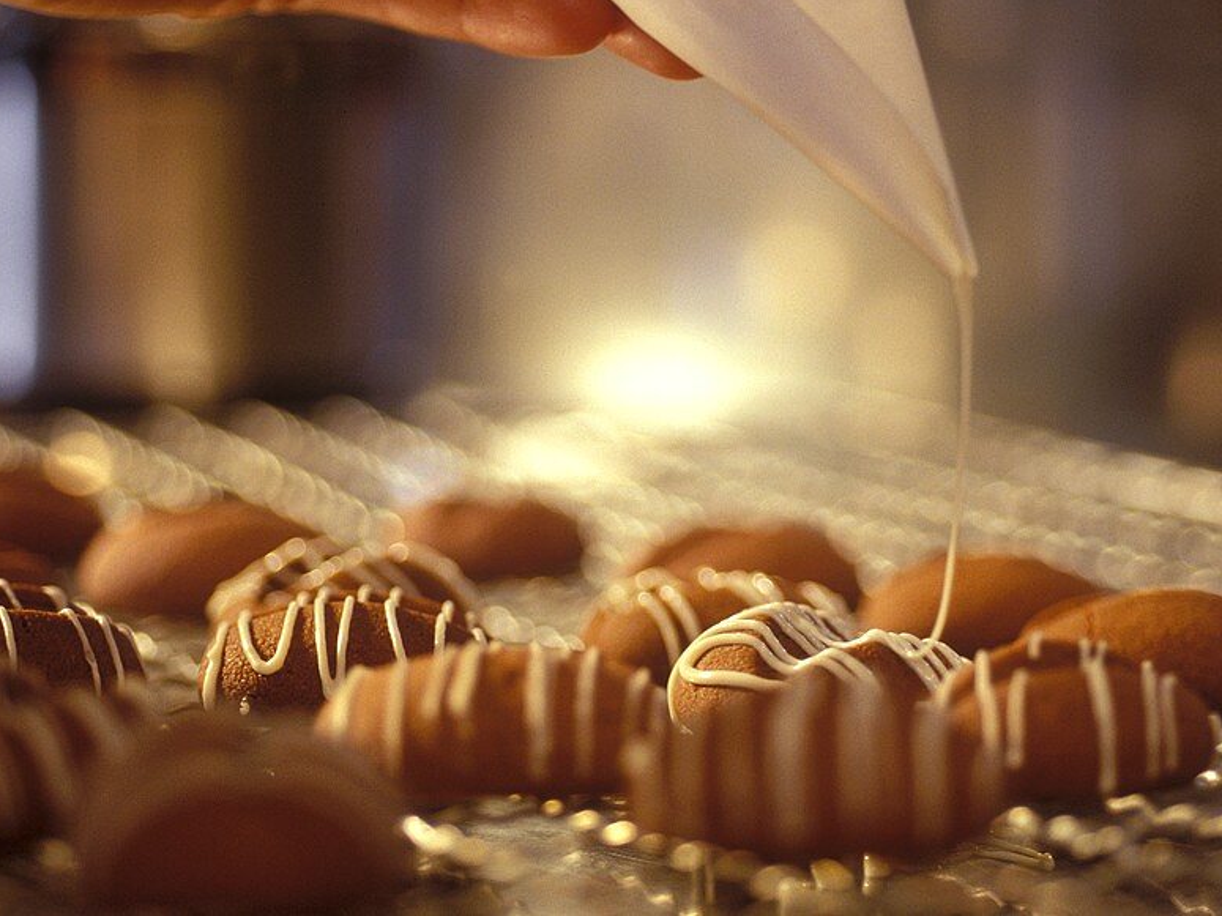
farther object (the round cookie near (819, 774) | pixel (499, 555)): Pixel (499, 555)
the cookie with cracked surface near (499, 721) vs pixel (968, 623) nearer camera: The cookie with cracked surface near (499, 721)
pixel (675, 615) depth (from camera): 501 millimetres
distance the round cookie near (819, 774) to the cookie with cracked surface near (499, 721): 57 millimetres
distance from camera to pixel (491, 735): 419 millimetres
